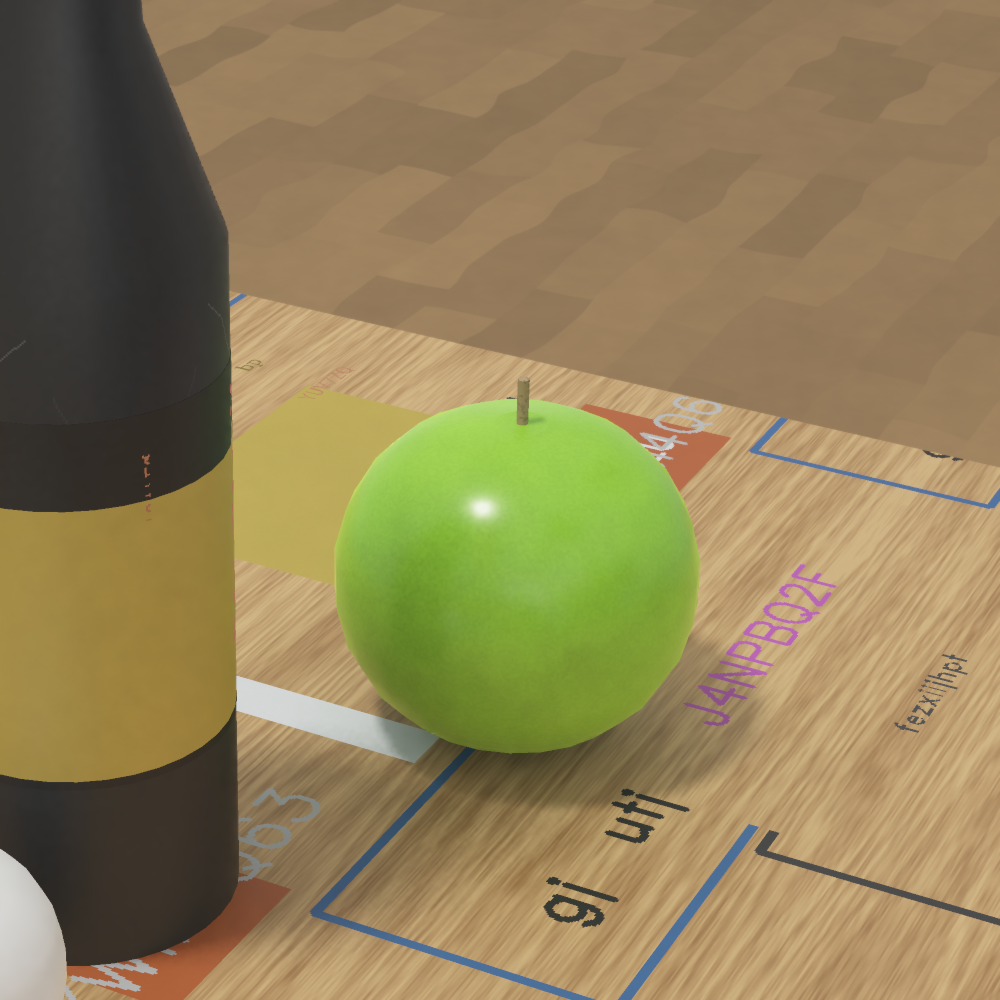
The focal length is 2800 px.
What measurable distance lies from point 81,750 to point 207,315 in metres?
0.085

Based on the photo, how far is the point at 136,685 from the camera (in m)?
0.511

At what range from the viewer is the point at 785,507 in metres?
0.713

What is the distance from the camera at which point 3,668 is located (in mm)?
506

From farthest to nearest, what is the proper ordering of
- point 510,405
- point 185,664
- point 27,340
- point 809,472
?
1. point 809,472
2. point 510,405
3. point 185,664
4. point 27,340

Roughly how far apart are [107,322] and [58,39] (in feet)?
0.158

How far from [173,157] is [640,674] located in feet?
0.530

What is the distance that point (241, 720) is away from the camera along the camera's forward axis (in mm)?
615

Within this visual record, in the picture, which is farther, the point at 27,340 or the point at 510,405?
the point at 510,405

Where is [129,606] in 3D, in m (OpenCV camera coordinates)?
(-0.067, 0.019, 0.502)

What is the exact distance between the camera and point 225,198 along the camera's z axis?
100.42 inches

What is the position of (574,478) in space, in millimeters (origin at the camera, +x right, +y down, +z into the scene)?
(15, -4, 573)

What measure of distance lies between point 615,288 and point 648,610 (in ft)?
5.999

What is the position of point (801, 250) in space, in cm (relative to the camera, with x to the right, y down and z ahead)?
(26.7, -22.1, 247.9)

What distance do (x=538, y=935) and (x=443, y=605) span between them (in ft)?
0.228

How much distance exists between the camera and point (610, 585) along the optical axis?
1.865 feet

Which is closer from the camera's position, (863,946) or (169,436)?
(169,436)

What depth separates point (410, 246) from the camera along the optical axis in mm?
2461

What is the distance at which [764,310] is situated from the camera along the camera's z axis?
92.83 inches

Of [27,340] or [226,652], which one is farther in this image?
[226,652]

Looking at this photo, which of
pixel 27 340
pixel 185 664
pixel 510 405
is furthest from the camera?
pixel 510 405

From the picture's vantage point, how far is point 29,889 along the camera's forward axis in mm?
486

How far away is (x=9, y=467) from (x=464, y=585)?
0.113 metres
